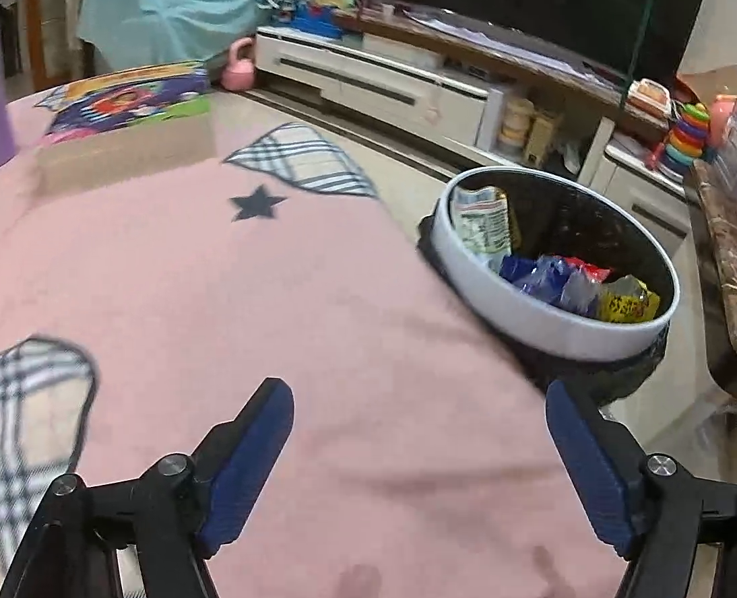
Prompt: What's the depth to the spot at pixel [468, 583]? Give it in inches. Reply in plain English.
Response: The spot at pixel [468, 583] sits 5.7 in from the camera.

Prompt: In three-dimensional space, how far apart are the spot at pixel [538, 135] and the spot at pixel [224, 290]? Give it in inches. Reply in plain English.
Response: distance from the spot at pixel [538, 135] to the spot at pixel [224, 290] is roughly 48.9 in

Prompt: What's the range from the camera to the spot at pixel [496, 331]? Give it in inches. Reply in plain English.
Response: In camera coordinates, the spot at pixel [496, 331] has a depth of 9.6 in.

